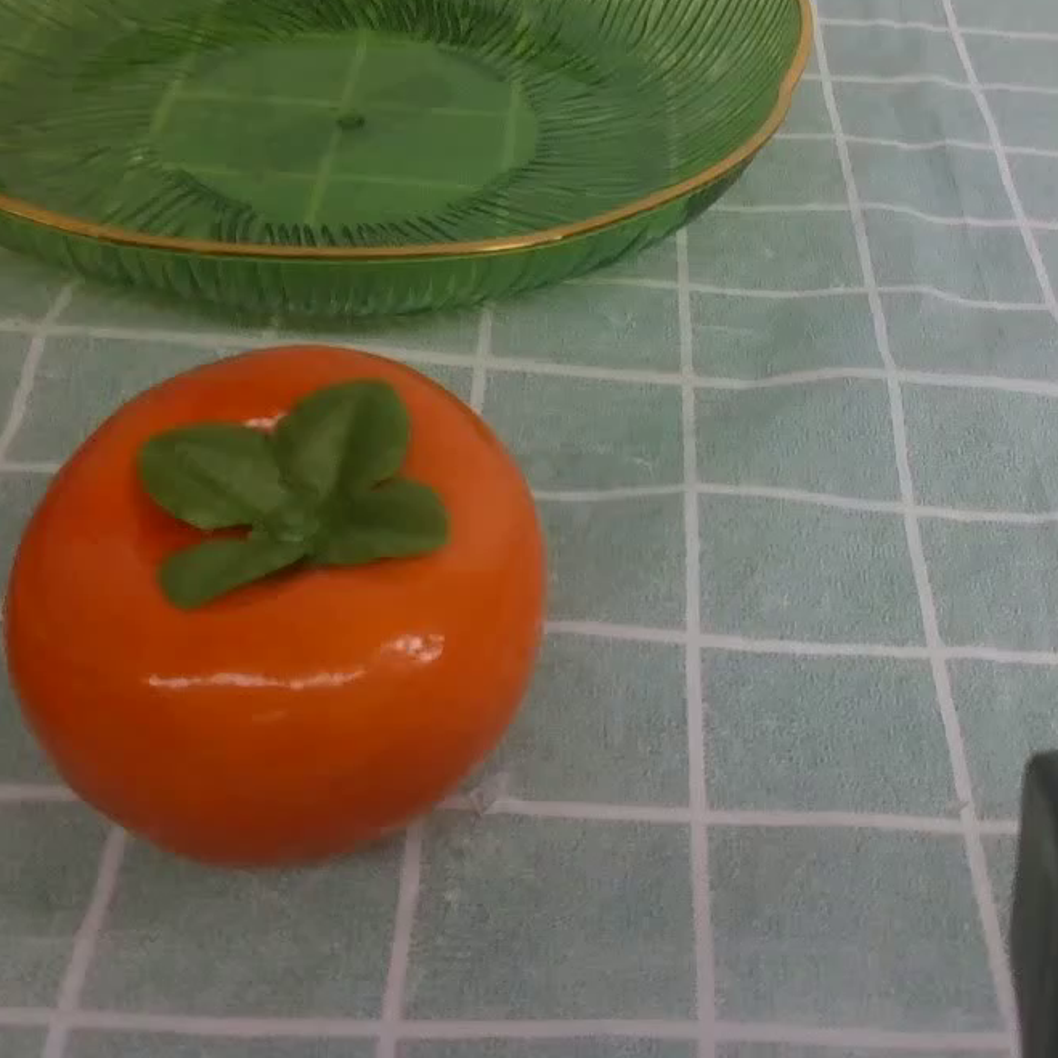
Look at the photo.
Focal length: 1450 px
- Wider than 7 inches? I mean the persimmon at pixel x=276, y=625.
- no
